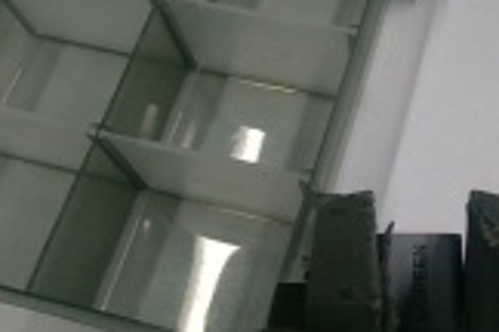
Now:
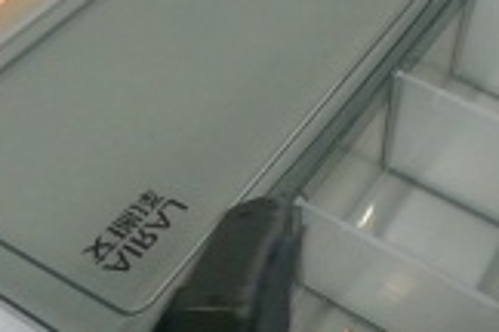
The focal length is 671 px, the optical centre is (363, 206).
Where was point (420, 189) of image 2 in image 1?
[69, 45]
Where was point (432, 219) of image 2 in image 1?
[82, 67]
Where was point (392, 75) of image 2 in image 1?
out of view
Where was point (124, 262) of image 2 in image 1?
out of view
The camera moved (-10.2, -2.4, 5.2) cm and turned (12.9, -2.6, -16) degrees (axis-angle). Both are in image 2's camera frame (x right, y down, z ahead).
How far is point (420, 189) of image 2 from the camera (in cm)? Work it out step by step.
Same point in image 1: (69, 45)
Lens distortion: small
With the camera's turn undone = (69, 45) rotated by (-12.9, 2.6, 16) degrees = (147, 133)
Parallax in x = 147 - 420 = -273 px
Pixels from centre = 147 - 363 = -216 px
Depth = (focal length * move right - pixels from centre * move ahead) / parallax = (671 * (-10.2) - (-216) * 5.2) / (-273) = (-6844.2 - (-1123.2)) / (-273) = -5721 / (-273) = 21.0 cm
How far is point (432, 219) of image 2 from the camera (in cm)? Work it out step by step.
Same point in image 1: (82, 67)
Lens distortion: small
With the camera's turn undone = (82, 67) rotated by (-12.9, 2.6, 16) degrees = (151, 155)
Parallax in x = 151 - 432 = -281 px
Pixels from centre = 151 - 363 = -212 px
Depth = (focal length * move right - pixels from centre * move ahead) / parallax = (671 * (-10.2) - (-212) * 5.2) / (-281) = (-6844.2 - (-1102.4)) / (-281) = -5741.8 / (-281) = 20.4 cm
